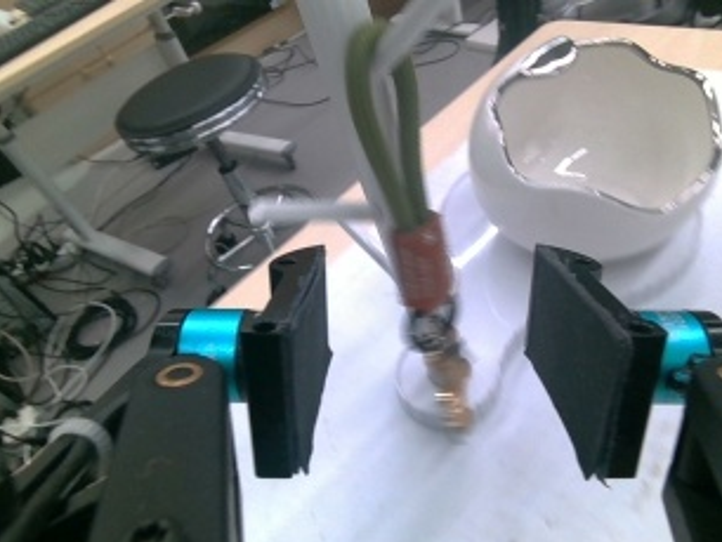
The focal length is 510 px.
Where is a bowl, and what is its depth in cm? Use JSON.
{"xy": [595, 142], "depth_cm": 32.2}
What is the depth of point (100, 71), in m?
1.542
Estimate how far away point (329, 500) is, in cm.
26.1
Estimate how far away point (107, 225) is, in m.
1.751
